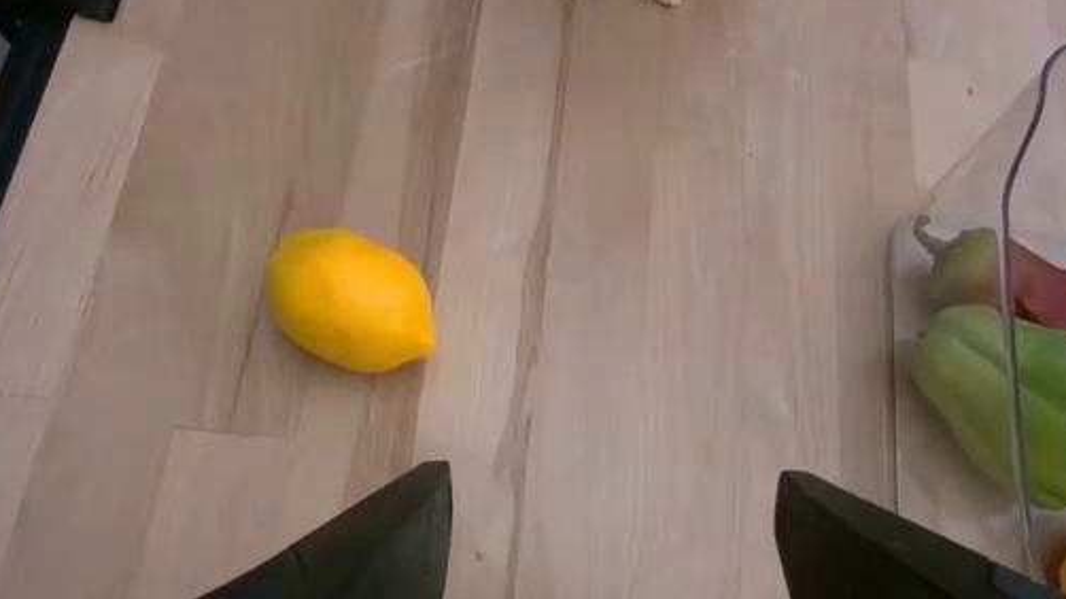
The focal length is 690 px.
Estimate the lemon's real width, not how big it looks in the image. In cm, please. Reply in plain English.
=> The breadth of the lemon is about 5.8 cm.
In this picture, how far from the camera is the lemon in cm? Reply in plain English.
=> The depth of the lemon is 24.9 cm.
